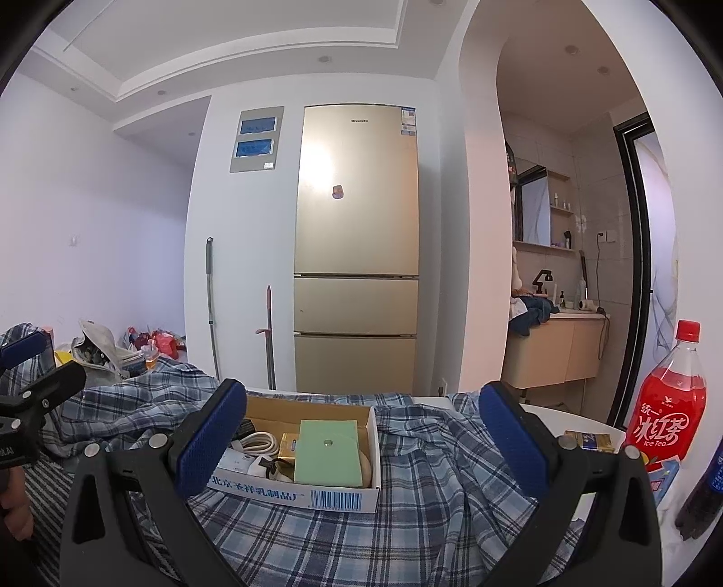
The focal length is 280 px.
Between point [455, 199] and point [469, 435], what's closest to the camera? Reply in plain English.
Point [455, 199] and point [469, 435] differ in depth, and the closer of them is point [469, 435].

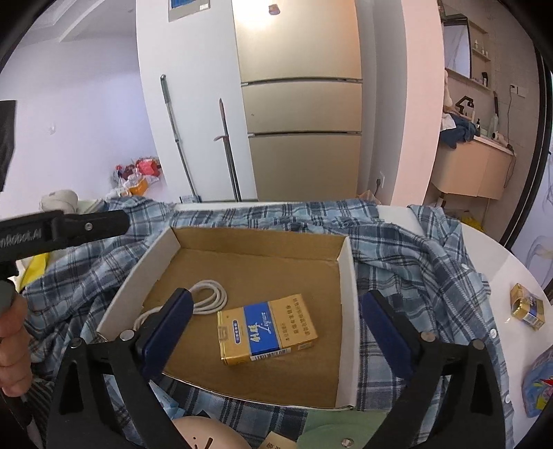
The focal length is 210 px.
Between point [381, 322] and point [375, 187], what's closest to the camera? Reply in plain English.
Point [381, 322] and point [375, 187] differ in depth, and the closer of them is point [381, 322].

